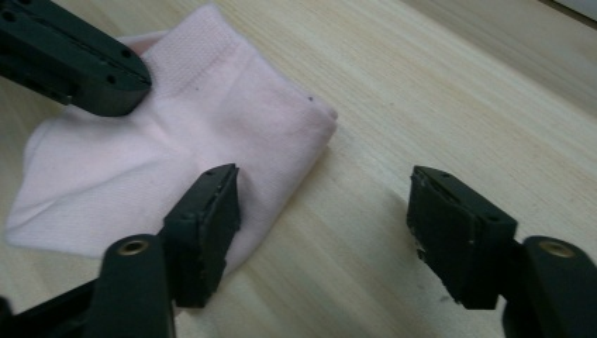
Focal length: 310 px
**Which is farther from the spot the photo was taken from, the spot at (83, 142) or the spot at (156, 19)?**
the spot at (156, 19)

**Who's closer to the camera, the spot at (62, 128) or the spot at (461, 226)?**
the spot at (461, 226)

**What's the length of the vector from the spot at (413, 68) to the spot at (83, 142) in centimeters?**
roughly 13.0cm

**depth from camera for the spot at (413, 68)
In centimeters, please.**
roughly 13.5cm

